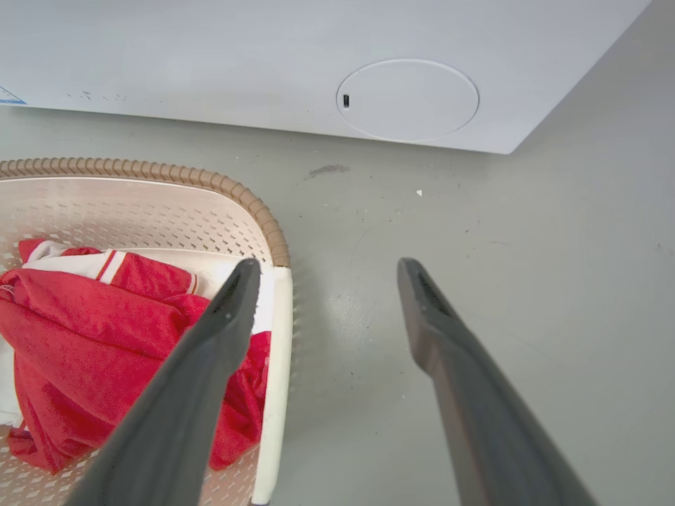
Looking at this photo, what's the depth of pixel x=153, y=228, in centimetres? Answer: around 29 cm
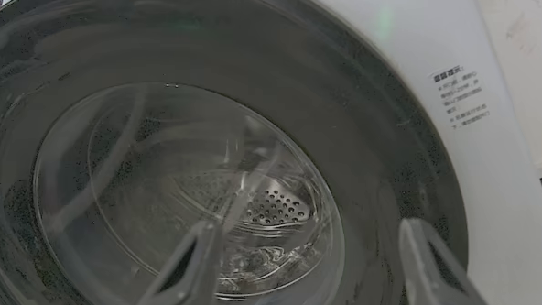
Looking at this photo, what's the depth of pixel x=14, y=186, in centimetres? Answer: around 44 cm
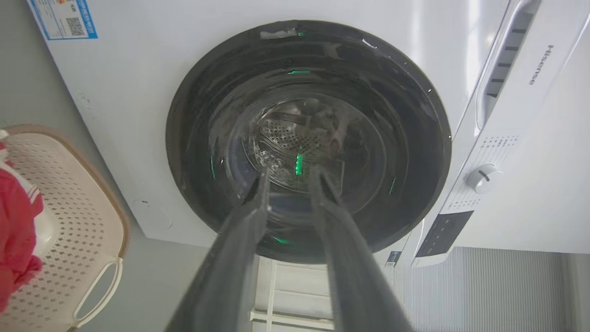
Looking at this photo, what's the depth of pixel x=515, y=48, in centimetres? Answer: around 30 cm
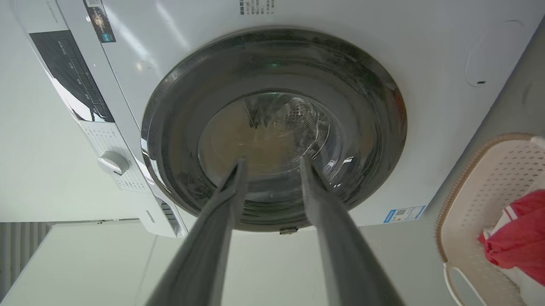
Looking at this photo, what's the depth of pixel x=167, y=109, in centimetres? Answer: around 33 cm
